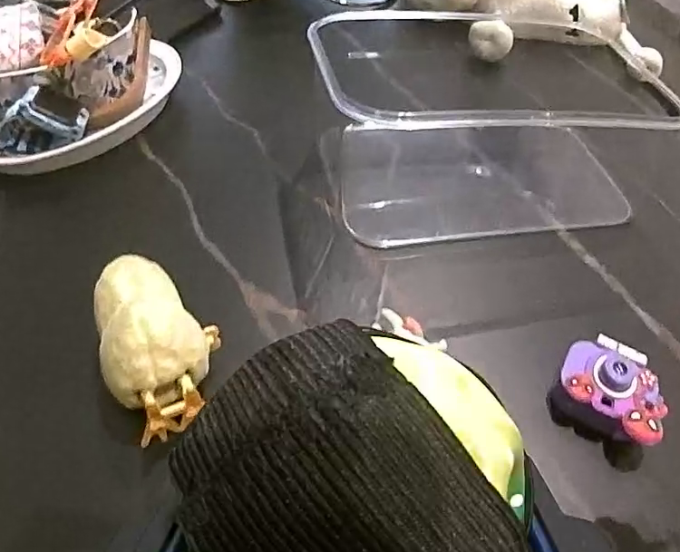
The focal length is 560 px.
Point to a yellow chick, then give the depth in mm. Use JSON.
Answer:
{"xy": [143, 342], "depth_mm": 222}

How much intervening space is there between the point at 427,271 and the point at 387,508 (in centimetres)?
26.8

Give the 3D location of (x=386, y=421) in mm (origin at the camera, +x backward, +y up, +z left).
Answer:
(-70, -19, -6)

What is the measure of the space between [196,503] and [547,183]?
37.4cm

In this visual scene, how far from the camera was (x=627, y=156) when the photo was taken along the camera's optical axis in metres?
0.43

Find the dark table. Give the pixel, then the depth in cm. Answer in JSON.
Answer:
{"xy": [39, 382], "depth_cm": 26.9}

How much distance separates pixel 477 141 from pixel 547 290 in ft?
0.51

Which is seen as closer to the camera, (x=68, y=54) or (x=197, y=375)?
(x=197, y=375)

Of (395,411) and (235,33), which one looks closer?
(395,411)

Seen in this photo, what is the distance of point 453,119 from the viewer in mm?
271

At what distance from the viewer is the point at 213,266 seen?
32.7 cm

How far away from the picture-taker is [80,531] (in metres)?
0.22

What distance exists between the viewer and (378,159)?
1.315 ft

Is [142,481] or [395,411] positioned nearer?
[395,411]

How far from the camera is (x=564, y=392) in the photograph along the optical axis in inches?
10.17

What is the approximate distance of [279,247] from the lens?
0.34 metres

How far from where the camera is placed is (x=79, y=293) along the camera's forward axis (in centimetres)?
31.2

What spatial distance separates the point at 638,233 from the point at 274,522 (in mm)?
372

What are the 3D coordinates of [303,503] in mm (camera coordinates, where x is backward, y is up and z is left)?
(-68, -29, 5)

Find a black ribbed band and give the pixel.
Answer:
(347, 500)
